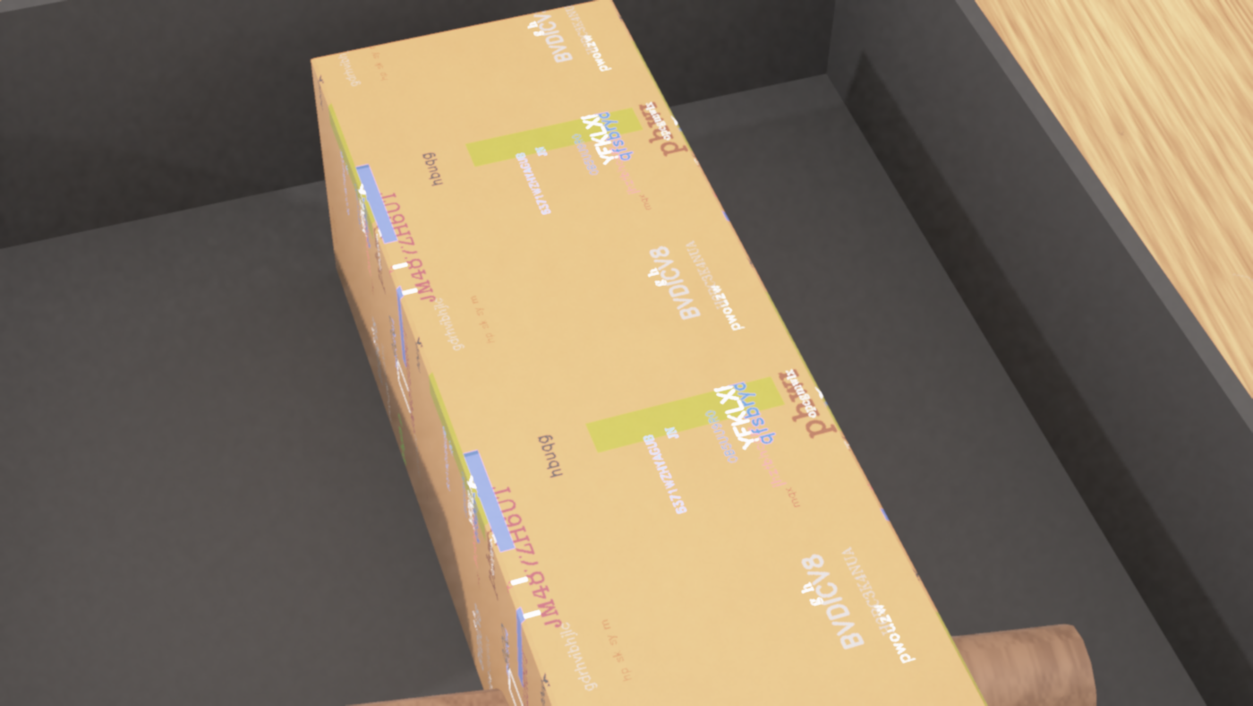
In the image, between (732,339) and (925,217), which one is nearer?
(732,339)

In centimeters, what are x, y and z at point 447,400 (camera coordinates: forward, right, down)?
(39.3, -3.5, 0.9)

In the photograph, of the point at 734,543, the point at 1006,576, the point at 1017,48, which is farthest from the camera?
the point at 1017,48

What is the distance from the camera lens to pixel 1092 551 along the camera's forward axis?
45.8cm

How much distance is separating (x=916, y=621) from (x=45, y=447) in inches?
8.53

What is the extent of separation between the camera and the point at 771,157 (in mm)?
541

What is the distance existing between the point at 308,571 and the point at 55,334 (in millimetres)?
96

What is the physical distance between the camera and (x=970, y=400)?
48.7cm

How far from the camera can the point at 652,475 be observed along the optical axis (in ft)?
1.25

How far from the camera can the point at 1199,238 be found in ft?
1.73

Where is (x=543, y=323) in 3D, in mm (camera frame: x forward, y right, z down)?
(406, -16, -6)

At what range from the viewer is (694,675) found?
0.35m

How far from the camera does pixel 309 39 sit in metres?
0.50

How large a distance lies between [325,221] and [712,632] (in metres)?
0.20

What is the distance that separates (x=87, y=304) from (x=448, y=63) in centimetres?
11.5

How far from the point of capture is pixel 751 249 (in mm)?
518

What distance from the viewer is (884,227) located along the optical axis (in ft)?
1.72

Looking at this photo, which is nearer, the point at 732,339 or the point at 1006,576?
the point at 732,339

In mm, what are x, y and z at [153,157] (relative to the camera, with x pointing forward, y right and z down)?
(507, -117, -49)

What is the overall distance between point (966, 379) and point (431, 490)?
137 mm

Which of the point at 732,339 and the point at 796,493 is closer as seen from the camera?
the point at 796,493

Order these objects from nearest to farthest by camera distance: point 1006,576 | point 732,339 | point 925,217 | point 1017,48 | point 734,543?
1. point 734,543
2. point 732,339
3. point 1006,576
4. point 925,217
5. point 1017,48
